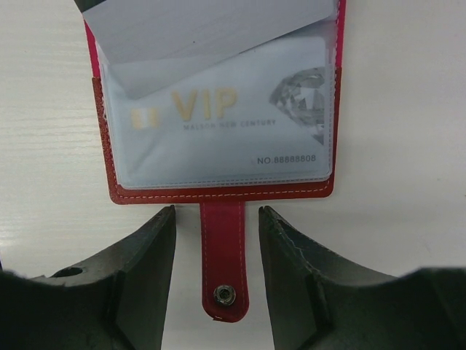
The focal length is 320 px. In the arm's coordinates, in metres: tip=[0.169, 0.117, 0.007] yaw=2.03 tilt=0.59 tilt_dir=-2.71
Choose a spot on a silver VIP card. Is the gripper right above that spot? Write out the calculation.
Silver VIP card: at (231, 129)
Going straight down, the gripper lands at: (216, 211)
Offset right in the picture ≈ 0.006 m
Offset up in the picture ≈ 0.039 m
Picture right, in the arm's axes = (cos(yaw), sin(yaw)) = (cos(2.03), sin(2.03)) = (-0.443, 0.896)
Picture up, in the arm's axes = (-sin(yaw), cos(yaw)) = (-0.896, -0.443)
Move = offset right × picture right + offset up × picture up = 0.006 × (-0.443, 0.896) + 0.039 × (-0.896, -0.443) = (-0.038, -0.012) m
New position = tip + move = (0.169, 0.117) + (-0.038, -0.012) = (0.131, 0.105) m
Distance to move = √((-0.038)² + (-0.012)²) = 0.040 m
Lined up (within 0.02 m)? 0.040 ≥ 0.02, so no
